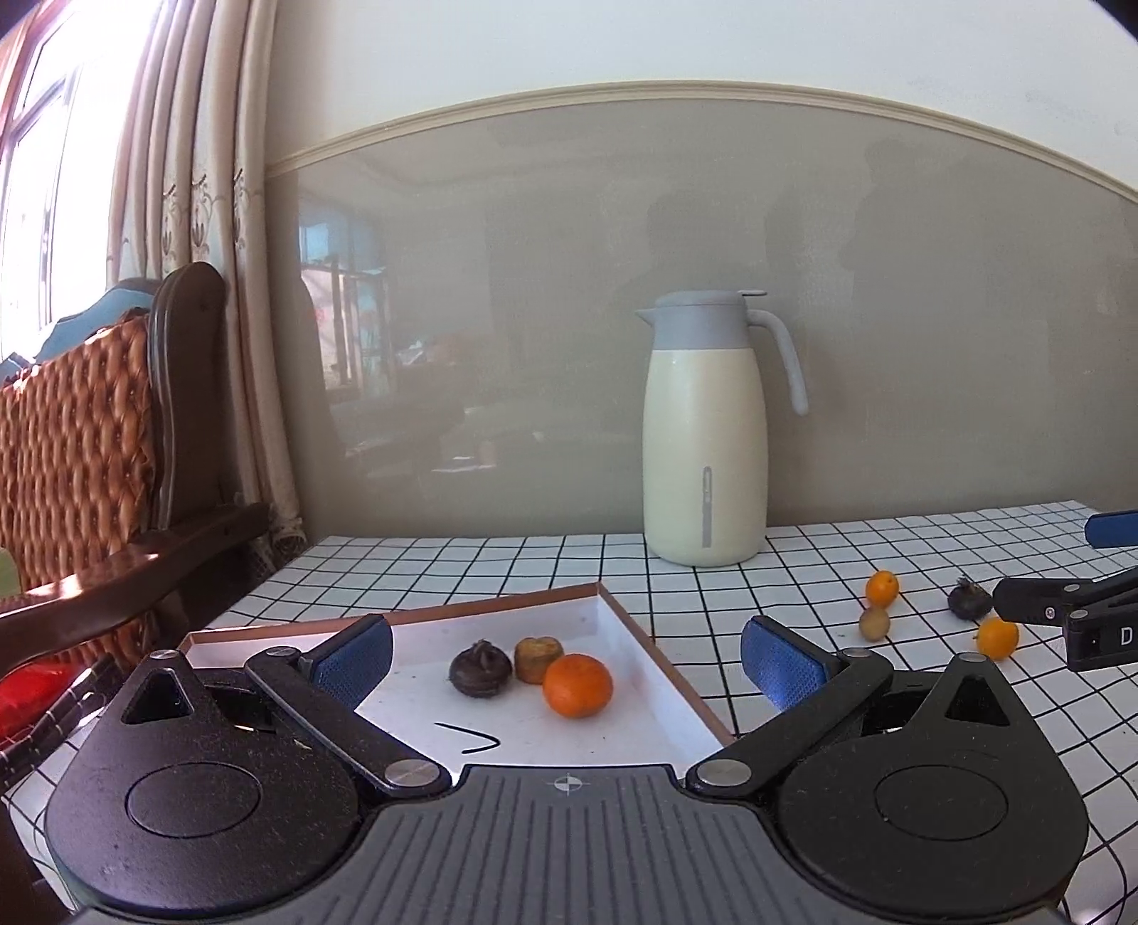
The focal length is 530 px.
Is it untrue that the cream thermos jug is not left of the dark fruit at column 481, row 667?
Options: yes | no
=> no
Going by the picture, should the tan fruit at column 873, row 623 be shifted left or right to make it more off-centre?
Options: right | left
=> right
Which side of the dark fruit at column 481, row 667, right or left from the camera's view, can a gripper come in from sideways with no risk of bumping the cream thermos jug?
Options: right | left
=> left
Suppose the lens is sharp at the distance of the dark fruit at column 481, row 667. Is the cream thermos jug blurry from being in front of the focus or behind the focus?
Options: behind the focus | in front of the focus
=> behind the focus
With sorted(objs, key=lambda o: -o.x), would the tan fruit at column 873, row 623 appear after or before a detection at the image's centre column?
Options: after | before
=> before
